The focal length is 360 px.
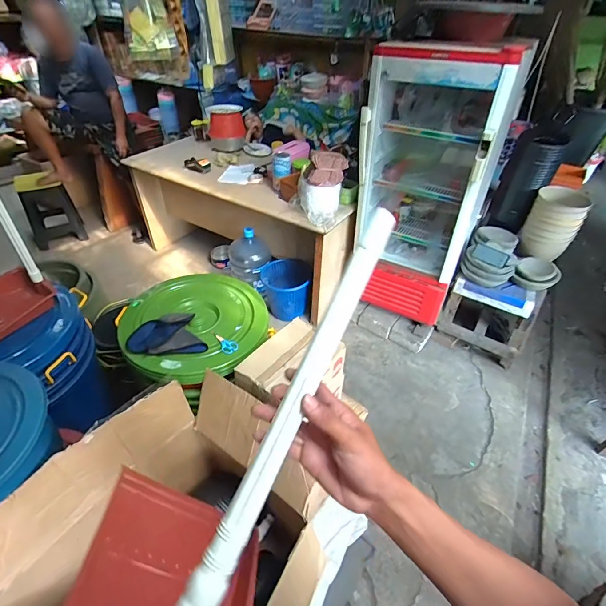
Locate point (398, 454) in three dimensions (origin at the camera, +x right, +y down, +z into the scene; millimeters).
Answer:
(424, 670, 1582)

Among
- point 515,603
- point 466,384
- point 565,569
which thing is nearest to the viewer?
point 515,603

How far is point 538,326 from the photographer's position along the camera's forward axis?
2252 mm

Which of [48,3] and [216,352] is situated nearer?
[216,352]

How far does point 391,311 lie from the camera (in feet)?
6.67

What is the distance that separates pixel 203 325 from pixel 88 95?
1.97m

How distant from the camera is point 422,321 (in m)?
1.97

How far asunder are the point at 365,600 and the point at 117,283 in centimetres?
218.0

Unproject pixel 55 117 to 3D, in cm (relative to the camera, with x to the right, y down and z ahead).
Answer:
(-155.9, -116.6, 225.3)

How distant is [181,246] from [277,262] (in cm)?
84.6

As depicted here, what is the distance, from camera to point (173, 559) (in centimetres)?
54.4

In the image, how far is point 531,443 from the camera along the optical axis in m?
1.65

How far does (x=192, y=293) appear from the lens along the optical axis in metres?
1.31

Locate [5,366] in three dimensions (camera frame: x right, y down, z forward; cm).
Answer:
(-72.4, 15.4, 87.0)

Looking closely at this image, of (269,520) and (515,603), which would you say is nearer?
(515,603)

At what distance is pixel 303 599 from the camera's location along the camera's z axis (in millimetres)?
944

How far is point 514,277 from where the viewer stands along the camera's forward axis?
5.737ft

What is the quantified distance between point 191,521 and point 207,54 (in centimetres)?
200.3

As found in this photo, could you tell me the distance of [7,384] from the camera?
2.735 ft

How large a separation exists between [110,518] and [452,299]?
1.77 metres

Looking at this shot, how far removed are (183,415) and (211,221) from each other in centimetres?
169.2

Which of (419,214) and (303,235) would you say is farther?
(303,235)

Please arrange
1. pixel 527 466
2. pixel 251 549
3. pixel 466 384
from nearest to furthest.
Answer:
pixel 251 549
pixel 527 466
pixel 466 384
